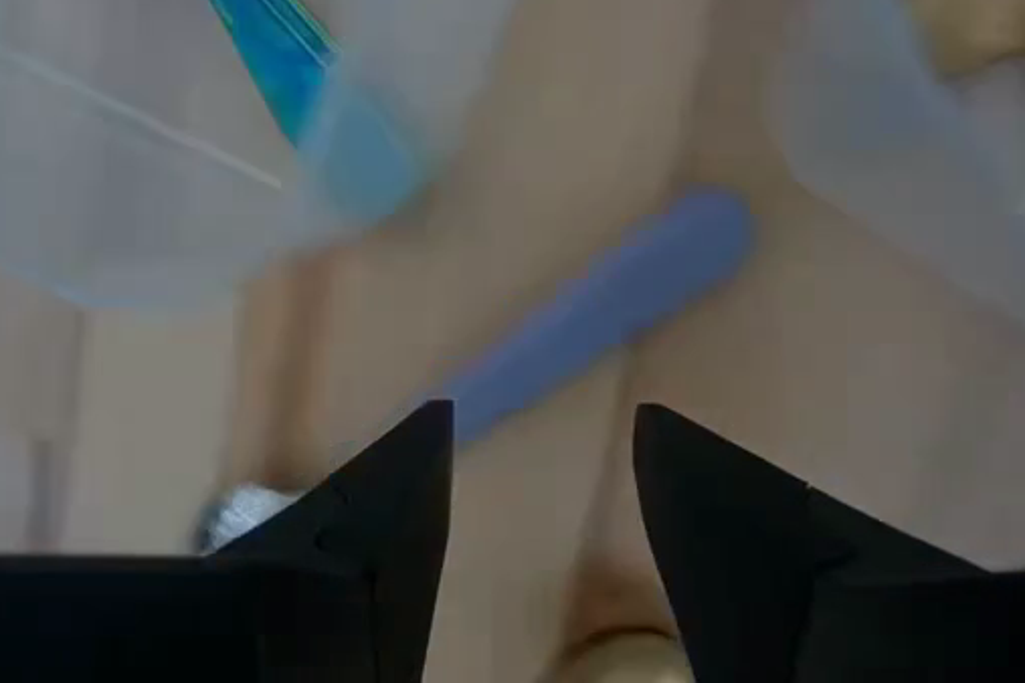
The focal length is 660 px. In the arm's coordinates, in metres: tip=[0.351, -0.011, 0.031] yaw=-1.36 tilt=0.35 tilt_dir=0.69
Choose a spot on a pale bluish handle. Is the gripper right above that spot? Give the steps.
Pale bluish handle: pixel (593, 330)
Where the gripper would land: (569, 405)
Offset right in the picture ≈ 0.006 m
Offset up in the picture ≈ 0.017 m
Picture right, in the arm's axes = (cos(yaw), sin(yaw)) = (cos(-1.36), sin(-1.36)) = (0.209, -0.978)
Picture up, in the arm's axes = (-sin(yaw), cos(yaw)) = (0.978, 0.209)
Move = offset right × picture right + offset up × picture up = 0.006 × (0.209, -0.978) + 0.017 × (0.978, 0.209) = (0.018, -0.002) m
Target = tip + move = (0.351, -0.011) + (0.018, -0.002) = (0.369, -0.013) m
Distance to move = √(0.018² + (-0.002)²) = 0.018 m
Lined up (within 0.02 m)? 0.018 < 0.02, so yes
